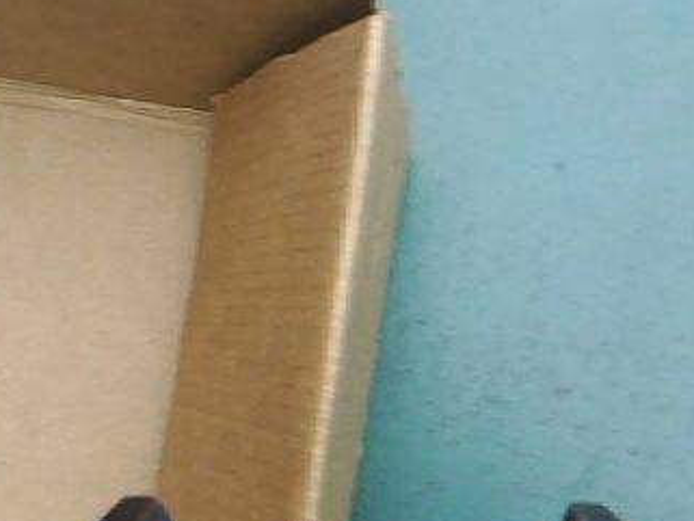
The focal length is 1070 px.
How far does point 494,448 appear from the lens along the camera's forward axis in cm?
31.5

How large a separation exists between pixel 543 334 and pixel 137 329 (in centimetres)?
12.5

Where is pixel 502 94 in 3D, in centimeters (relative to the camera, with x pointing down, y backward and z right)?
(-5.2, -33.7, 4.9)

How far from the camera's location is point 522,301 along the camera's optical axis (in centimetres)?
32.4

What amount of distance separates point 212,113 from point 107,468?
0.11 metres

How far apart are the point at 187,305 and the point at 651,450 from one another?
0.15m

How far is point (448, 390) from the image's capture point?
32.0 cm

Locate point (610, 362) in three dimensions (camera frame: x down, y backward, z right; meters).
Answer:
(0.030, -0.318, 0.079)

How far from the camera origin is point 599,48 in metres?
0.34

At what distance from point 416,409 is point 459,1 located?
131 millimetres

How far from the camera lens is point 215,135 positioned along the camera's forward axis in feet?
1.08

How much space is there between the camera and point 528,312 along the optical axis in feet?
1.06

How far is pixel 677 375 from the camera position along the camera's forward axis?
31.6cm

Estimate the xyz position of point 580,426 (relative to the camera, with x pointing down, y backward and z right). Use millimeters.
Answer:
(49, -315, 69)

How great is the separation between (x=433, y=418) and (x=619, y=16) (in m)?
0.14

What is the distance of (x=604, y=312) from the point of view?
0.32 metres

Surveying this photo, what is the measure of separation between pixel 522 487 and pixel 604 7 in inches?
5.98

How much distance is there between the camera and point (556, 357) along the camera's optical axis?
12.57 inches
